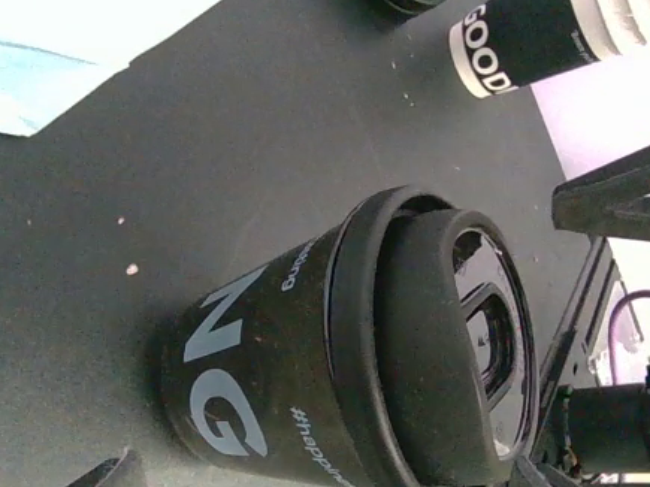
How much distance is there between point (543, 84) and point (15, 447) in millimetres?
600

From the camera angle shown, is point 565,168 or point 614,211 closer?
point 614,211

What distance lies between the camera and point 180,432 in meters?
0.18

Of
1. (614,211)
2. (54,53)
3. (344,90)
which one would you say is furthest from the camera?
(344,90)

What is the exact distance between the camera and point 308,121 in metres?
0.30

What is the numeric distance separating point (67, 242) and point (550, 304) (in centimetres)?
41.4

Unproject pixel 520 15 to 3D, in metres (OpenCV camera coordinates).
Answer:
(0.136, -0.158, 0.420)

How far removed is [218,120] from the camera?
0.25 m

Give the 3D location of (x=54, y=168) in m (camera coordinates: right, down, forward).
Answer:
(-0.087, -0.024, 0.191)

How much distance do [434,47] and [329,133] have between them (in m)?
0.17

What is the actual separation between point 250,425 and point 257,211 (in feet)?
0.40

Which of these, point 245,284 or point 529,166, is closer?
point 245,284

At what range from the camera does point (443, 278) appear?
12.8cm

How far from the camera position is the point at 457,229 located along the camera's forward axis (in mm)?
142

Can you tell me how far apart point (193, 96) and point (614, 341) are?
1.708 feet

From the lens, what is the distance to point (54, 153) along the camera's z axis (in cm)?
19.2

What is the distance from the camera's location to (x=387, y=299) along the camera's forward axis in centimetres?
13.1

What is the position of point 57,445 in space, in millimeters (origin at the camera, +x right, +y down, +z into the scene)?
(-79, 60, 168)

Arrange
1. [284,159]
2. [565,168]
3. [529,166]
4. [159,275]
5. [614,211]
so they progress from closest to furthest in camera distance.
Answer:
[614,211] → [159,275] → [284,159] → [529,166] → [565,168]

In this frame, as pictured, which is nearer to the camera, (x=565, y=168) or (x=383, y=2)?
(x=383, y=2)

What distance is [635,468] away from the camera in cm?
38.6

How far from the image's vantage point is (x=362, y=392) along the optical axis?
123 millimetres

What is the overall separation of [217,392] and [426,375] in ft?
0.21
